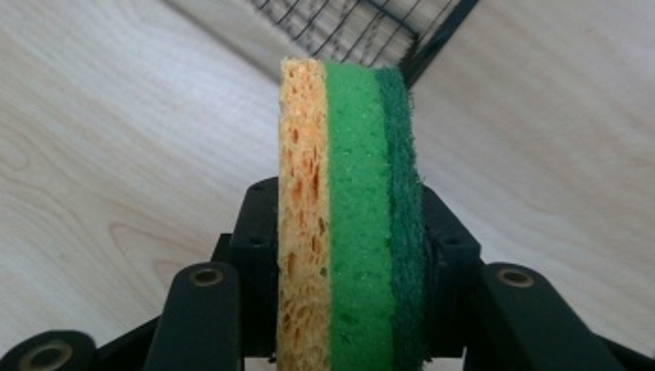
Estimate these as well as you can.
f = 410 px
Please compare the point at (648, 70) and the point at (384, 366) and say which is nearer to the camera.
point at (384, 366)
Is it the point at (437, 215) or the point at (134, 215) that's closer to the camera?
point at (437, 215)
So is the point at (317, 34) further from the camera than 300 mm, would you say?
Nope.
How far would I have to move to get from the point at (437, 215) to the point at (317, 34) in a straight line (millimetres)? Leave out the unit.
150
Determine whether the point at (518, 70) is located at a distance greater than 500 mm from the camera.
Nope.
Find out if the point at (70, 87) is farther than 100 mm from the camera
Yep.
